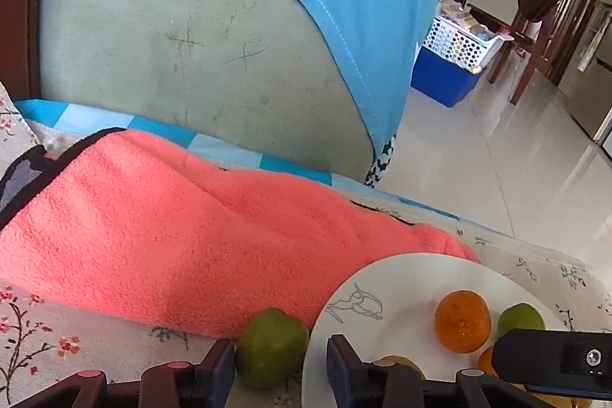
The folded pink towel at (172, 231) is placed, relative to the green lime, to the left in this shot.
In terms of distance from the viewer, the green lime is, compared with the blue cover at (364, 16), closer.
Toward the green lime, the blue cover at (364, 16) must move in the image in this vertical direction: down.
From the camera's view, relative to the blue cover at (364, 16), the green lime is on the left.
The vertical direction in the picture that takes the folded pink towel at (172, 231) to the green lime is down.
